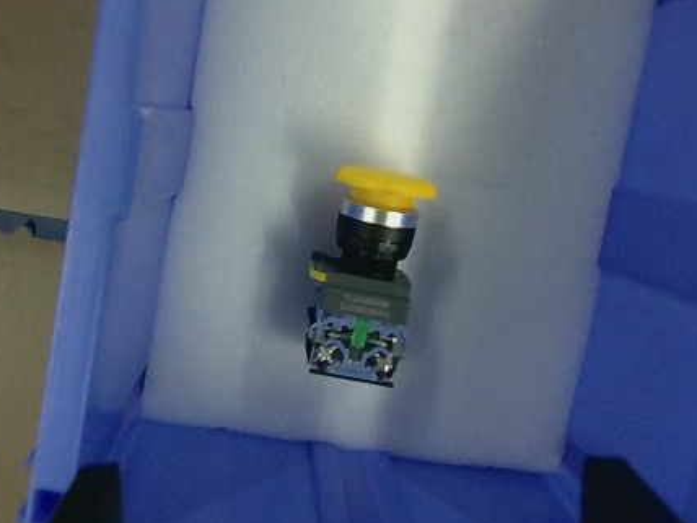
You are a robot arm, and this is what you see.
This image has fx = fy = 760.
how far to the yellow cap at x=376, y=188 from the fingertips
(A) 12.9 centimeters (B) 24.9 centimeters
(A) 12.9 centimeters
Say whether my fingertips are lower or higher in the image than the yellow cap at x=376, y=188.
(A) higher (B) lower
(B) lower
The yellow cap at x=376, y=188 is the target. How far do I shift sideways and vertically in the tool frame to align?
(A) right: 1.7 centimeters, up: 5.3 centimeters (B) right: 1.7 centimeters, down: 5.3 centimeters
(A) right: 1.7 centimeters, up: 5.3 centimeters
